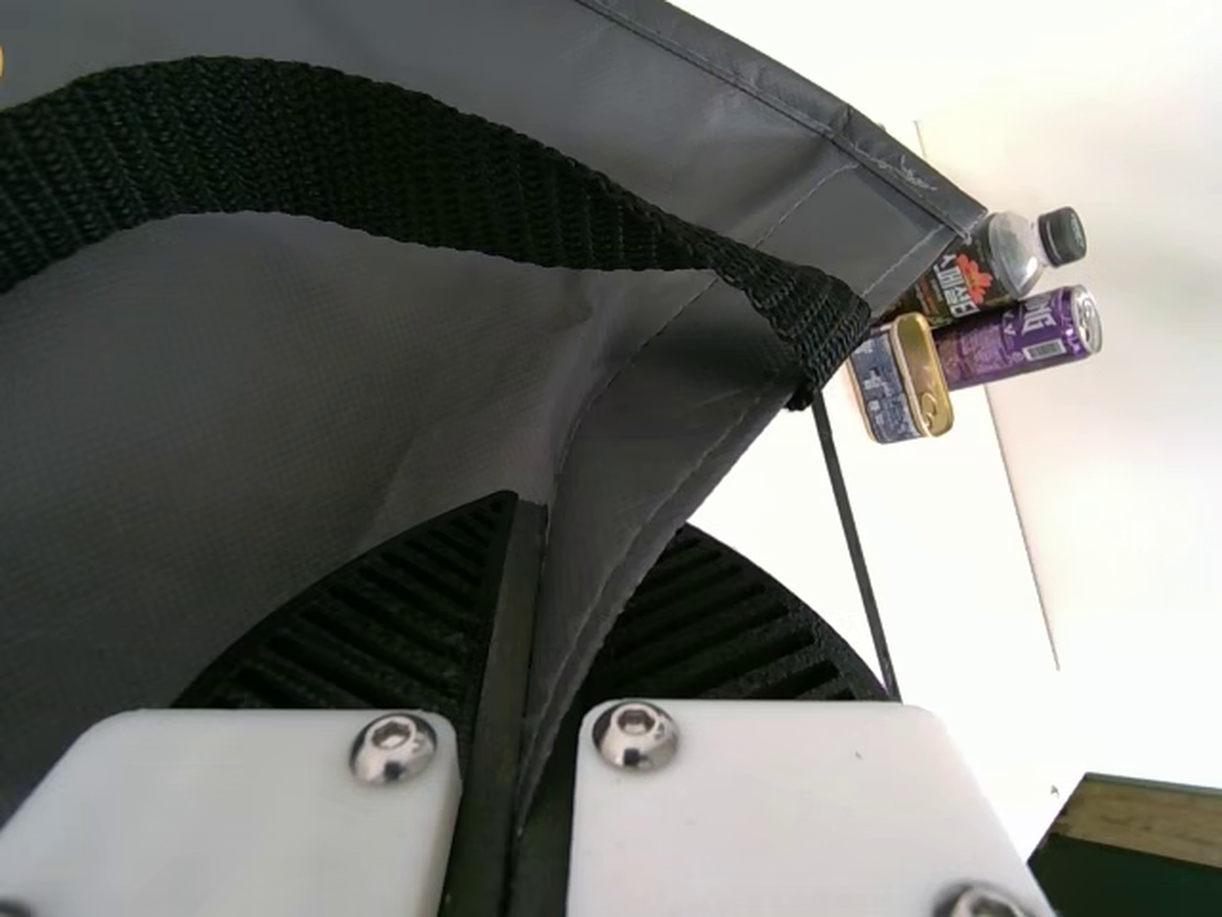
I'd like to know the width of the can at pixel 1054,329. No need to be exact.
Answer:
About 2 in.
